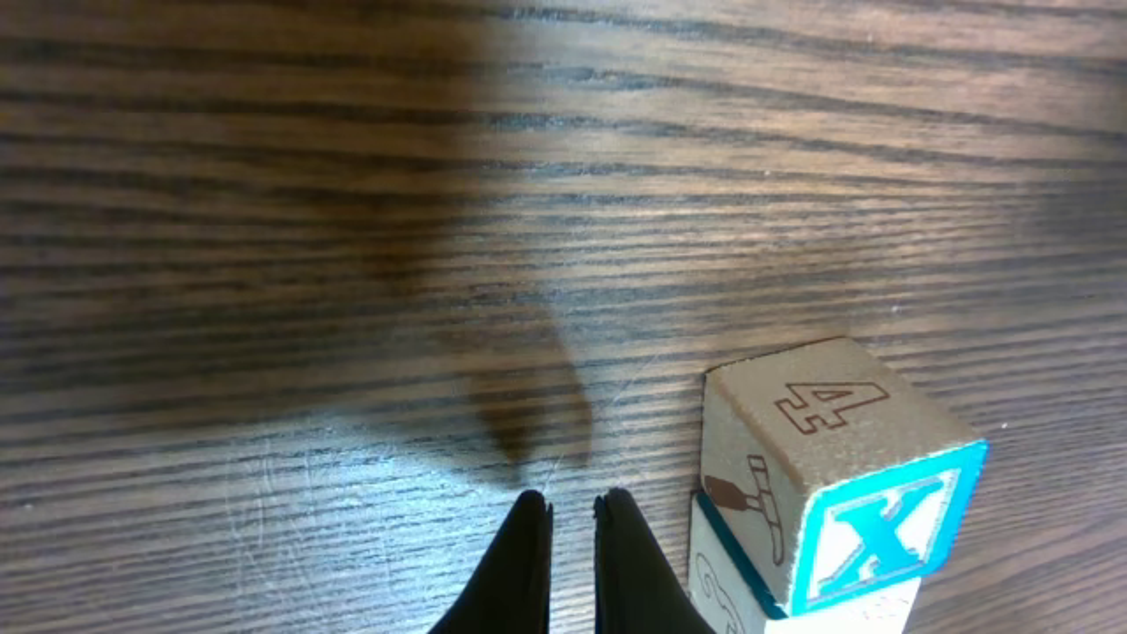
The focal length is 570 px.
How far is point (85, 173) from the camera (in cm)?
6.3
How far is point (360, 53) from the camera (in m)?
0.065
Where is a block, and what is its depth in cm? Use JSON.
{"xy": [842, 464], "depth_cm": 8.0}
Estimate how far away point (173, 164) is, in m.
0.065
